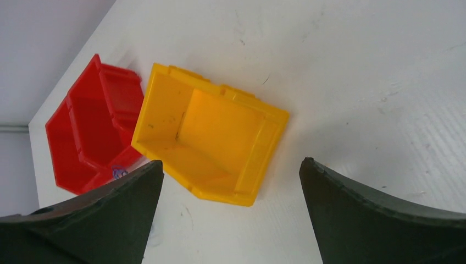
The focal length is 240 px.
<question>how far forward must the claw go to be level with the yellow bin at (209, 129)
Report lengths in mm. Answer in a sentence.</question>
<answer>The forward distance from the fingertips along the tool axis to the yellow bin at (209, 129) is 148 millimeters.</answer>
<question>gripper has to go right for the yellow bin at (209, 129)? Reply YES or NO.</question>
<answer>NO</answer>
